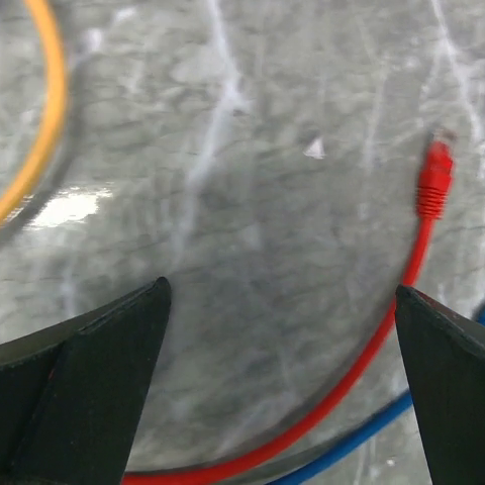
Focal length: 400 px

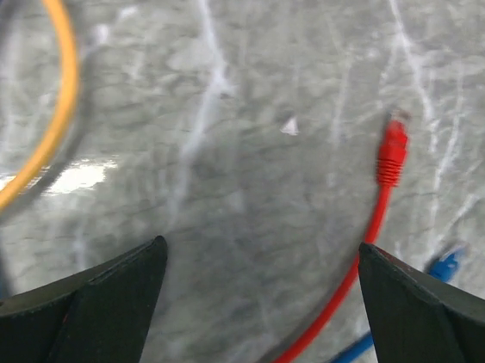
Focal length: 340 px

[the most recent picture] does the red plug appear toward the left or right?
right
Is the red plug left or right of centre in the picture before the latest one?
right
